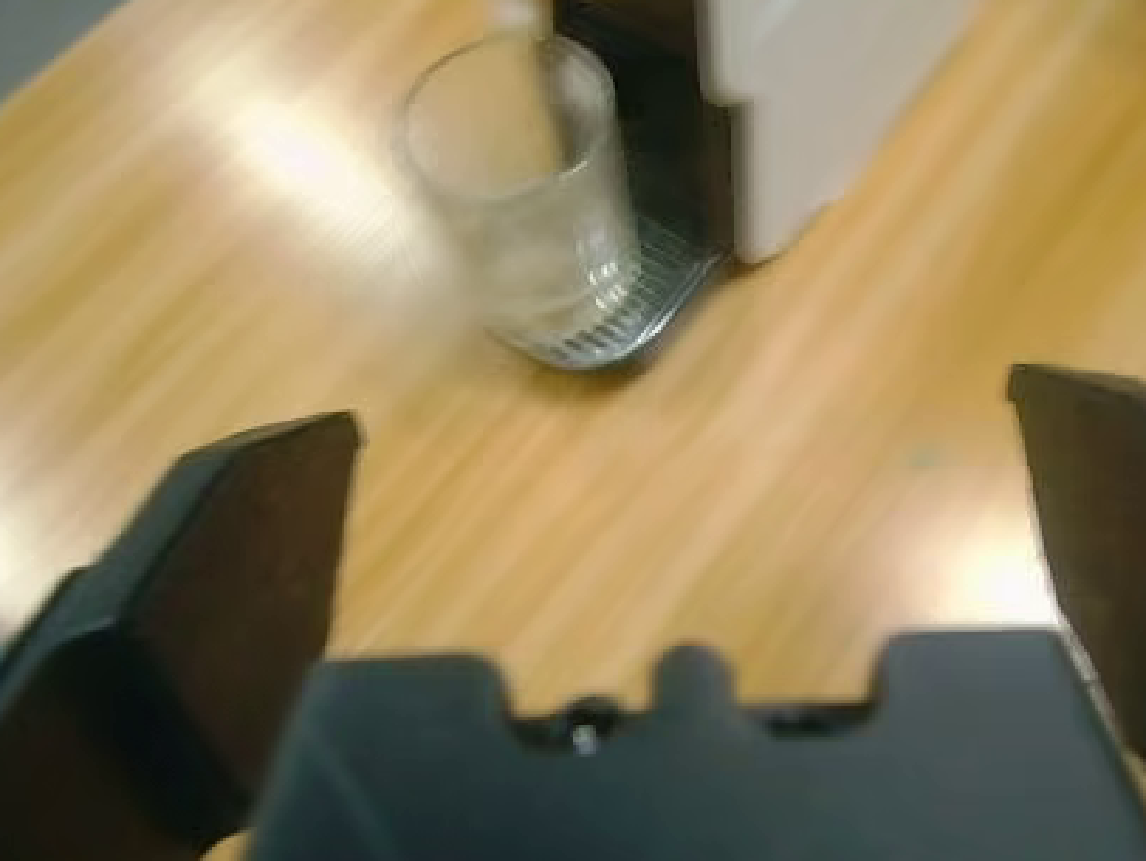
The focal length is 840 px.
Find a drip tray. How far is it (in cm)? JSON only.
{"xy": [678, 266], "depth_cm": 34.8}
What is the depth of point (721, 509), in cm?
33.2
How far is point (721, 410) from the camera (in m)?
0.349
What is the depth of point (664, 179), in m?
0.326
